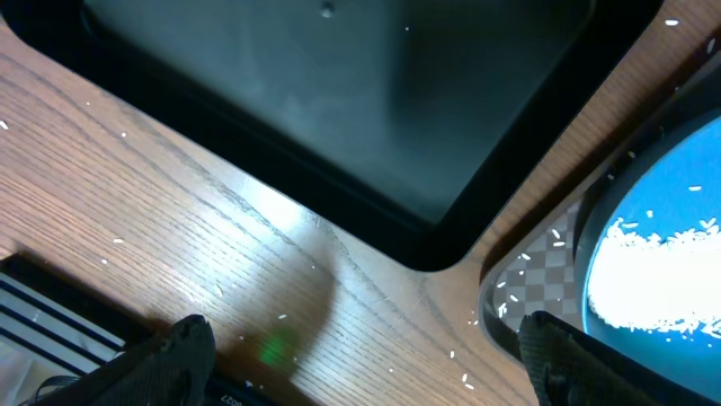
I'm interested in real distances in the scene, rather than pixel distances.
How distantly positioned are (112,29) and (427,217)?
0.22m

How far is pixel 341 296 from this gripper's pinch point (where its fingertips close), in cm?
17.1

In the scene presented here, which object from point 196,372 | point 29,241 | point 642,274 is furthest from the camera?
point 29,241

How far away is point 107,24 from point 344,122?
0.488 ft

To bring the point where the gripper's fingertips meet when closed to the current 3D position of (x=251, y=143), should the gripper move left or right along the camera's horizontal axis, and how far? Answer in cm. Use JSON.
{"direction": "left", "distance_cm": 6.7}

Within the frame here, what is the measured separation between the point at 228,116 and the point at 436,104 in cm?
12.6

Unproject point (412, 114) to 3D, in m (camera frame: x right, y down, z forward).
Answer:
(0.029, -0.053, 0.216)

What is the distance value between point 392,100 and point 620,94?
0.13 metres

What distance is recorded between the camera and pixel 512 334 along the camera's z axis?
0.26 meters

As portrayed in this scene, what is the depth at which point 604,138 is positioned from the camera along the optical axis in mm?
216

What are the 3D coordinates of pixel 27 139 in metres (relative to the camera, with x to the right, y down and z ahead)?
(-0.222, -0.043, 0.239)

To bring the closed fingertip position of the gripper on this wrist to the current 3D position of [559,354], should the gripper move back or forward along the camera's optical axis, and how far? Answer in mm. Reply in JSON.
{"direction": "back", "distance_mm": 20}

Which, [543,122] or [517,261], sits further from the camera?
[517,261]

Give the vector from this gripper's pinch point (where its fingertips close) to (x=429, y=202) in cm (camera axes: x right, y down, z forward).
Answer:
(4.3, -3.5, 13.7)

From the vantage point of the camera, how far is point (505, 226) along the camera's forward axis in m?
0.24

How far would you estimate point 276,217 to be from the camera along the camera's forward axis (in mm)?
246

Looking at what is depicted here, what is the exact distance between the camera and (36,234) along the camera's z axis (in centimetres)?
26.2

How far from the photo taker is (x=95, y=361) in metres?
0.27

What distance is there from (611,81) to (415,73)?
0.365 ft

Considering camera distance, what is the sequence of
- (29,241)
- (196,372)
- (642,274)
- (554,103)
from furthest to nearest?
(29,241), (642,274), (554,103), (196,372)

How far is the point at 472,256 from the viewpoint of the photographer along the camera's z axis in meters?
0.25

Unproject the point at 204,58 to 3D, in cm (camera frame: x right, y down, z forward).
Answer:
(-9.3, -8.5, 21.3)

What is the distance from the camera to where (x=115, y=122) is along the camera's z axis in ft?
0.76

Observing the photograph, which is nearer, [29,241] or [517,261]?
[517,261]

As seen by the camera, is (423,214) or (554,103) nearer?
(554,103)

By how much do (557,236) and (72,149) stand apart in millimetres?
322

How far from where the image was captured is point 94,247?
0.26 m
